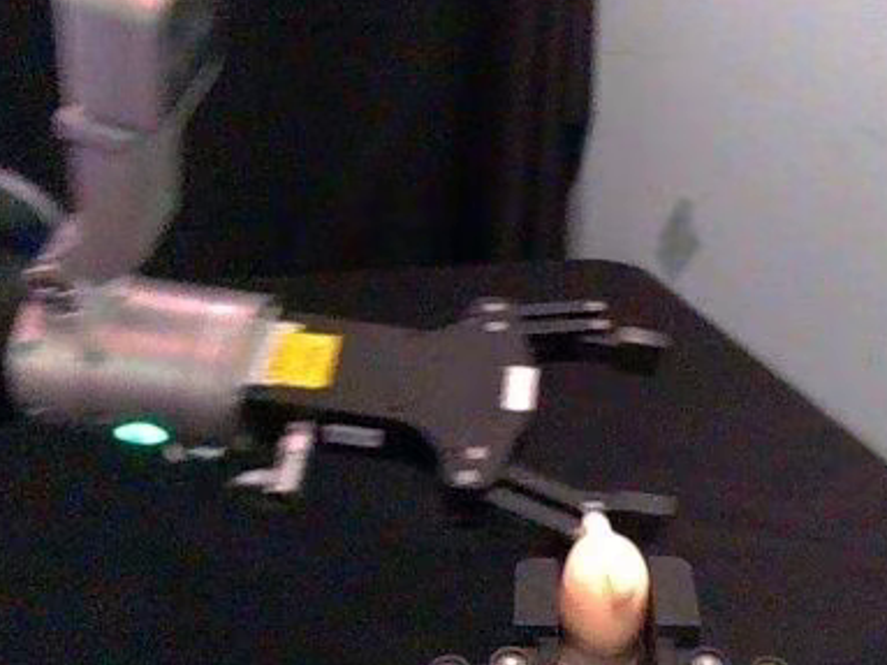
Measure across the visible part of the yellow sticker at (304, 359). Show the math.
True size ≈ 2.3 cm
Endpoints: (269, 355), (336, 364)
Size in pixels = √((336 − 269)² + (364 − 355)²) = 68 px
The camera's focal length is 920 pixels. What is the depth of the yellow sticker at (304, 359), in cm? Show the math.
Distance = focal length × true size / size in pixels = 920 × 2.3 / 68 = 31.1 cm
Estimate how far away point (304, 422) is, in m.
0.311
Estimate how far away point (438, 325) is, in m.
0.720
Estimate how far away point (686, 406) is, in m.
0.606
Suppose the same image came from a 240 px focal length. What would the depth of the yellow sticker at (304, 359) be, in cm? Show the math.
Distance = focal length × true size / size in pixels = 240 × 2.3 / 68 = 8.1 cm
